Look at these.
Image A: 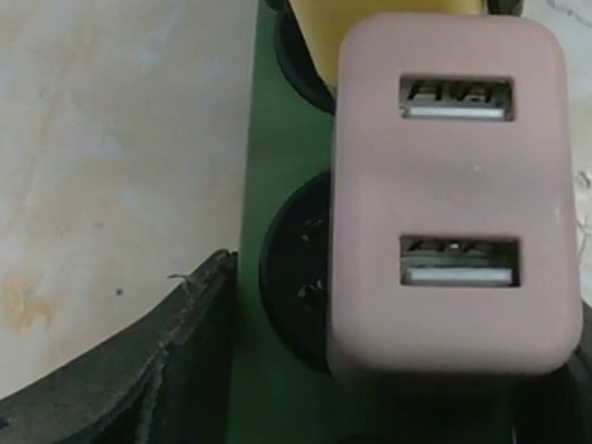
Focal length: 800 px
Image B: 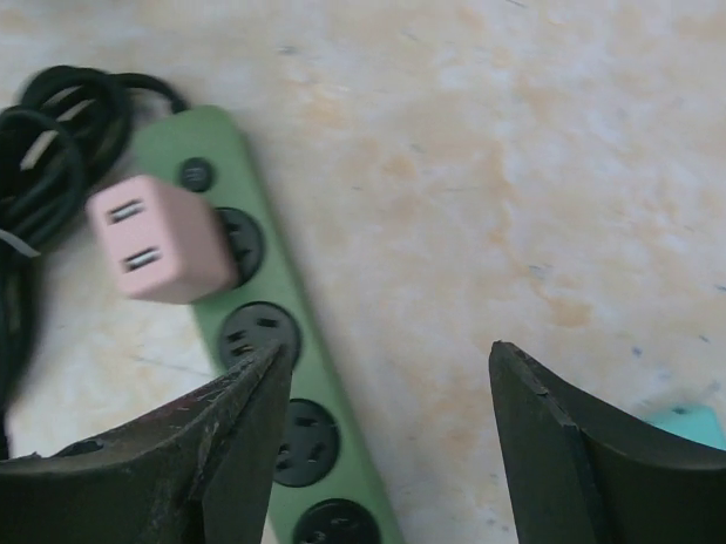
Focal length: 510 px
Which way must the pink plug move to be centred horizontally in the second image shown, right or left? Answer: right
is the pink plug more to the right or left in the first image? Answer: right
